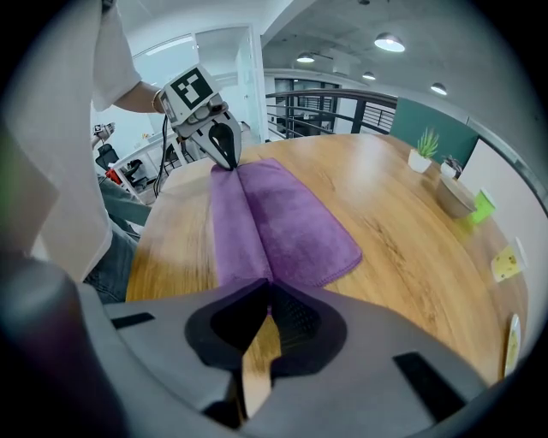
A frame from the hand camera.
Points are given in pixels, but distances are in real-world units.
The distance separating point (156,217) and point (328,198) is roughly 31.3 cm.
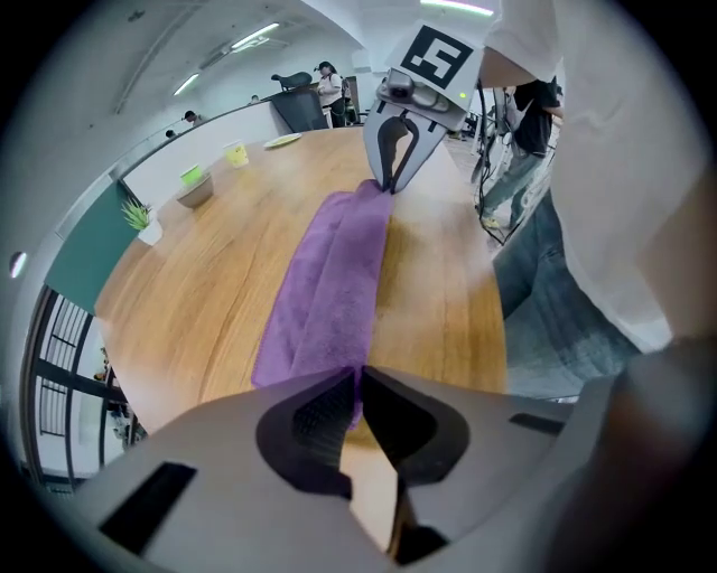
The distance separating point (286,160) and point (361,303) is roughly 47.3 cm.
